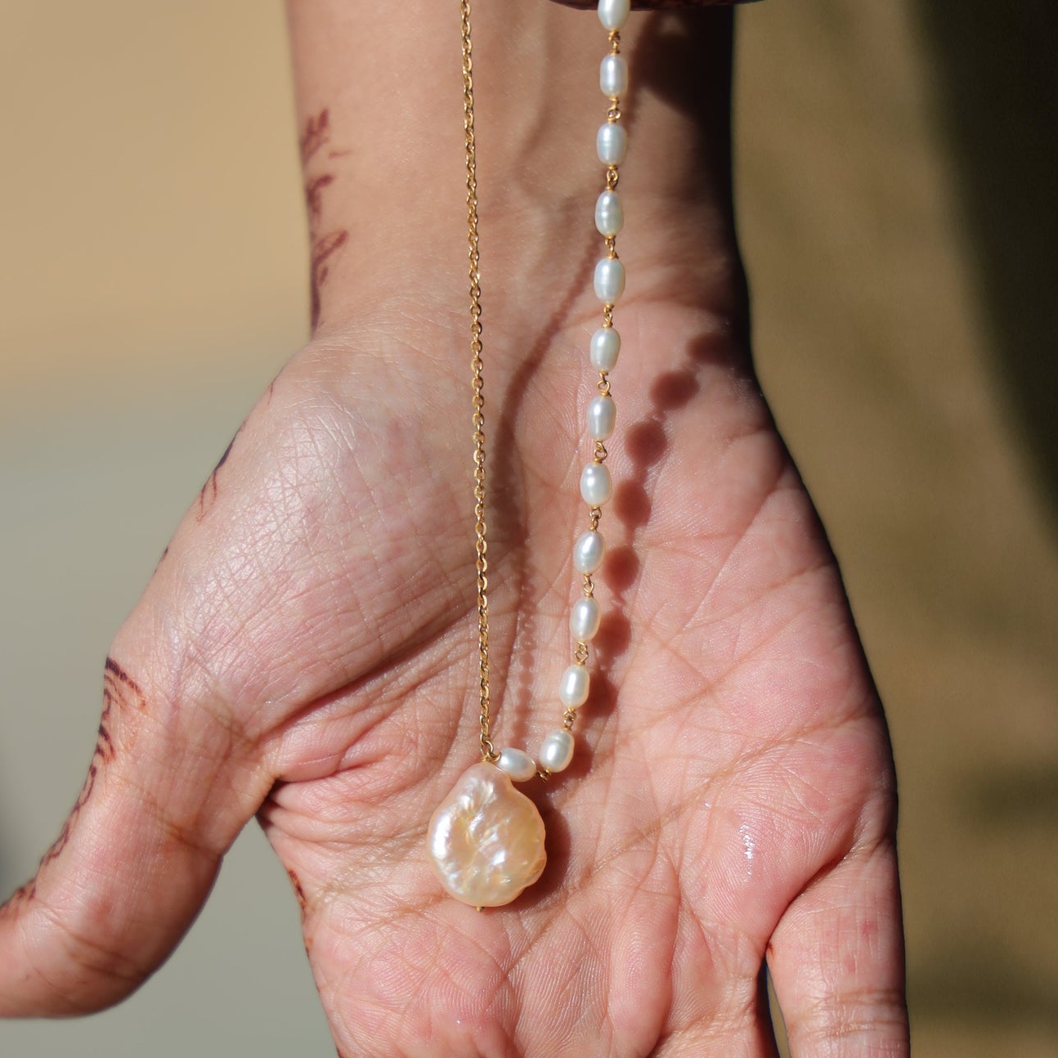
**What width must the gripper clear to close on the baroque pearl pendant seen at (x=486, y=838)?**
around 1.5 cm

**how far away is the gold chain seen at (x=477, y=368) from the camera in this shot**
around 24.4 cm

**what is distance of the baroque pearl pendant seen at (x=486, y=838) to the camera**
around 22.8 cm

